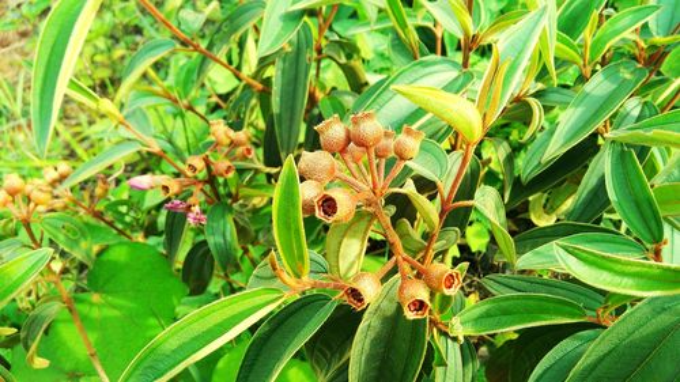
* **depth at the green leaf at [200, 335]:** 9.5 inches
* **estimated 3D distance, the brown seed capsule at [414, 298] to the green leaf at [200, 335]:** 2.0 inches
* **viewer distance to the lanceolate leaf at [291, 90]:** 14.2 inches
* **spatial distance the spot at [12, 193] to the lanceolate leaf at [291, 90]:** 3.9 inches
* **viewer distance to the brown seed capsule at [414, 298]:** 9.3 inches
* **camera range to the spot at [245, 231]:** 15.8 inches
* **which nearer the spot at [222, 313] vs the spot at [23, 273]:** the spot at [222, 313]
